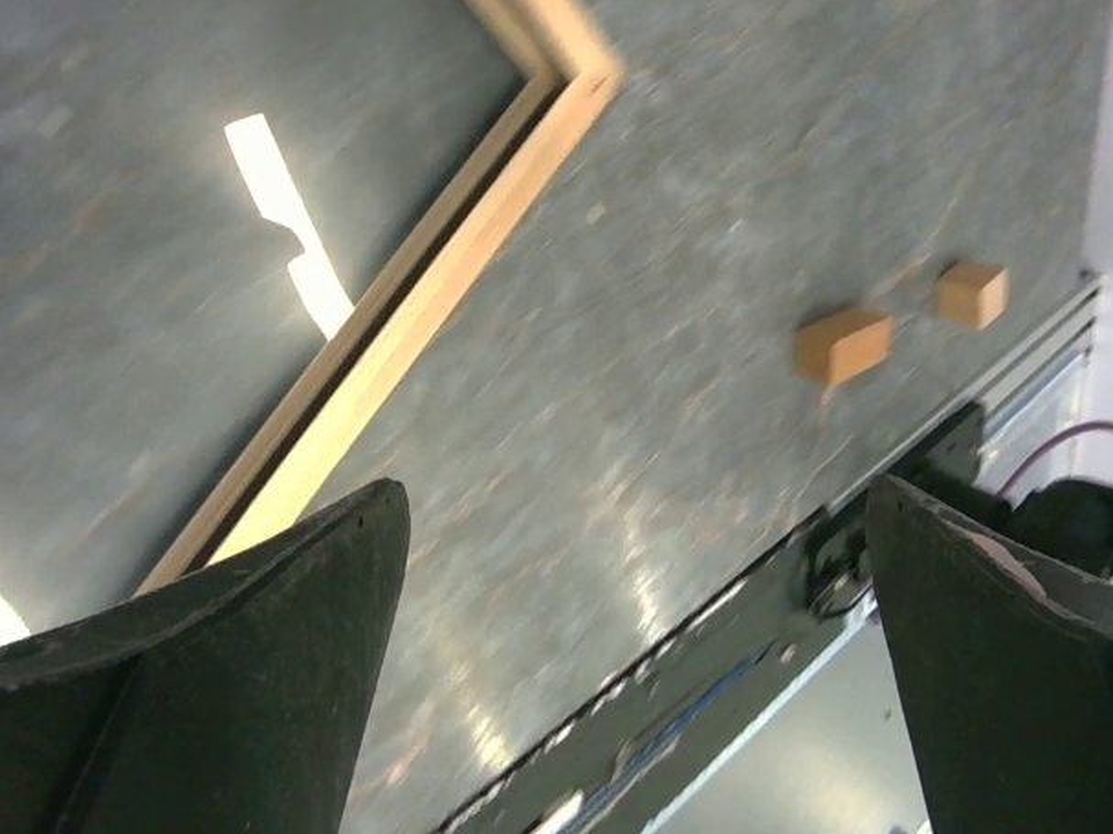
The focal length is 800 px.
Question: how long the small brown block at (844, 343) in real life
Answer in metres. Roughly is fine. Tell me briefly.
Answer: Best guess, 0.05 m.

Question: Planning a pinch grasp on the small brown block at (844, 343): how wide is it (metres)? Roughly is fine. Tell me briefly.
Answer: It measures about 0.03 m.

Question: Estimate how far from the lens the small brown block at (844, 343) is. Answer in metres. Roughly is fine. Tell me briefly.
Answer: About 0.40 m.

